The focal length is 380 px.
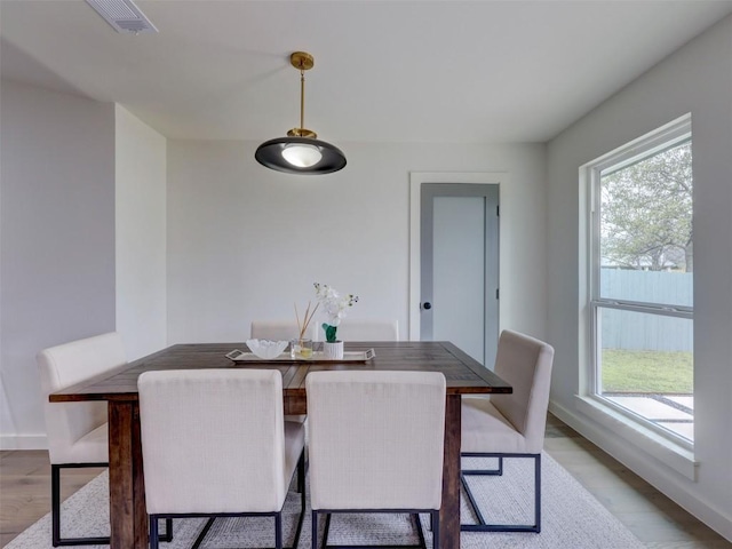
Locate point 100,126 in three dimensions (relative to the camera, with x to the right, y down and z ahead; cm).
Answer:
(-189, -105, 270)

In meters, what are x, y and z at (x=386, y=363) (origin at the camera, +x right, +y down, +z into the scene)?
(0.10, 0.46, 1.95)

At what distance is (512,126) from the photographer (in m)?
3.13

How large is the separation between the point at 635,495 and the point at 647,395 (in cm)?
68

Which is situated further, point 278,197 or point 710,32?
point 278,197

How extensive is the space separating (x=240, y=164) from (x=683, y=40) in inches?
125

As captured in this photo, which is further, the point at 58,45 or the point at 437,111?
the point at 437,111

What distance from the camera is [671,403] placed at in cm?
230

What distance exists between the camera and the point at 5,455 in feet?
8.55

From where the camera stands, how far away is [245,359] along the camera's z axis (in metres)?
1.98

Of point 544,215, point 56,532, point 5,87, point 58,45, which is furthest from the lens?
point 544,215

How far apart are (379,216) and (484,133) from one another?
1.16 metres

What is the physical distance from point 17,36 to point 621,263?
12.9ft

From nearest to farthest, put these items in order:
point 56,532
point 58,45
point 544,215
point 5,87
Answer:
point 56,532 < point 58,45 < point 5,87 < point 544,215

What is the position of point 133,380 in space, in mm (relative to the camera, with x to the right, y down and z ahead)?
(-982, 446, 1598)

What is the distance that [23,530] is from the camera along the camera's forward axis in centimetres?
184

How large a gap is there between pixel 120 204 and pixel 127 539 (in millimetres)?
2177

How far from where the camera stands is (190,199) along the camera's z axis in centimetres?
344

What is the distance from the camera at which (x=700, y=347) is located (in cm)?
194

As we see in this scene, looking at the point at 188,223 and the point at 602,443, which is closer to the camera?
the point at 602,443

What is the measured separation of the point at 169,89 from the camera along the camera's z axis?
2523mm

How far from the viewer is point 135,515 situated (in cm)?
152

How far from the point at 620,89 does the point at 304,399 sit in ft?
9.16
